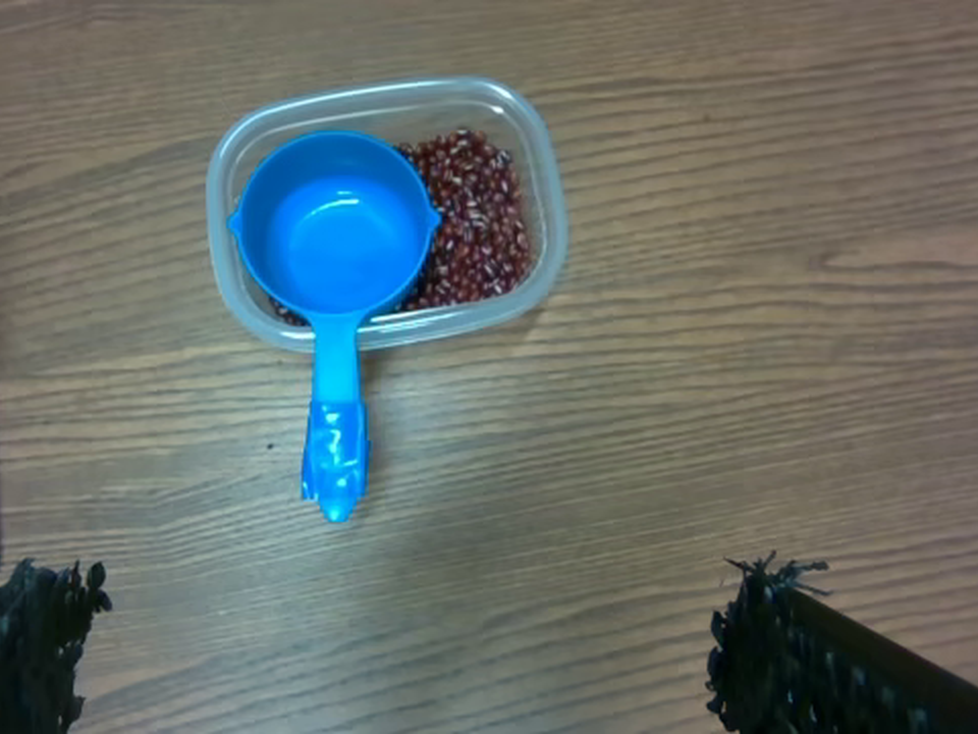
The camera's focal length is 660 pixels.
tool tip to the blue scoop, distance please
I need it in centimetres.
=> 26.7 centimeters
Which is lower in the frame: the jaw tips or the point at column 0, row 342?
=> the jaw tips
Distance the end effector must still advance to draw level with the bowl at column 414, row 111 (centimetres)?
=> 26.3 centimeters
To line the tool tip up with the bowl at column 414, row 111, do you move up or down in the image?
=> up
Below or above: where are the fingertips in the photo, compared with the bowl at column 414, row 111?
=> below
